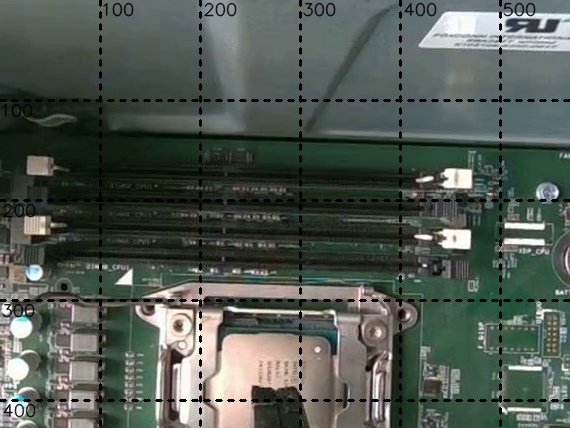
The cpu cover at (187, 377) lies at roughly 18.1cm from the camera.
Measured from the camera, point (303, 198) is 19.0cm away.
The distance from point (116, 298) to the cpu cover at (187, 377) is 3.9cm.
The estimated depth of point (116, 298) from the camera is 18.7cm.
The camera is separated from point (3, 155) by 18.5cm.
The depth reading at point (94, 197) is 18.6cm.
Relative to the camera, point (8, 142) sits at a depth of 18.5cm.
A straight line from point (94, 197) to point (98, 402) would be 7.5cm long.
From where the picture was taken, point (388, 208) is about 19.1cm away.
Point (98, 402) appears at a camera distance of 18.3cm.
